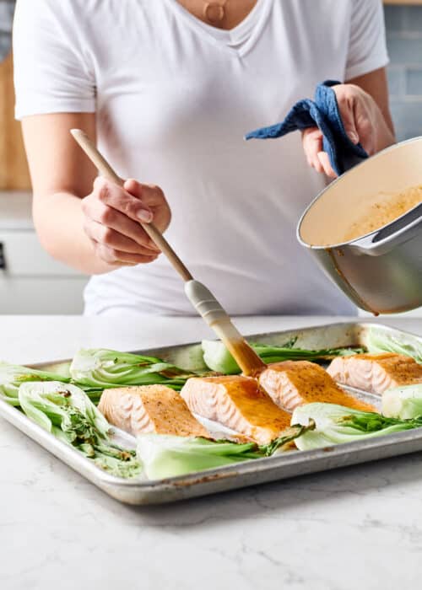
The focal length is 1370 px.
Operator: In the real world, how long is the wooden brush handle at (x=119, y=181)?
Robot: ~0.20 metres
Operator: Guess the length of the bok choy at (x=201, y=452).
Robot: ~0.15 metres
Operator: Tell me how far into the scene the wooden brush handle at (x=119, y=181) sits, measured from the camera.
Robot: ~1.47 metres
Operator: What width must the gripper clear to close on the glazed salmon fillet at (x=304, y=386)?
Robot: ~0.05 metres
